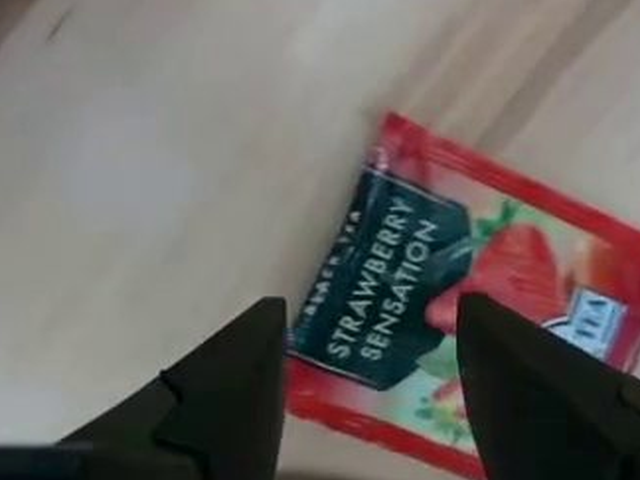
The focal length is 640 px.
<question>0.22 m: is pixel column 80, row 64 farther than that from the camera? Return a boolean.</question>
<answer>false</answer>
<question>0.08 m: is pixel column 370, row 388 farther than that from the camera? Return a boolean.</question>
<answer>true</answer>
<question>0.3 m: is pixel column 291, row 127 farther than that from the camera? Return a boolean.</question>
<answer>false</answer>
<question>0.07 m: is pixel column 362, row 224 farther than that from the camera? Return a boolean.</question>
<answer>true</answer>
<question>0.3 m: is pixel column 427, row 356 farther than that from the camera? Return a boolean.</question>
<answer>false</answer>
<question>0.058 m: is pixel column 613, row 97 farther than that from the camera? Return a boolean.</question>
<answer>true</answer>
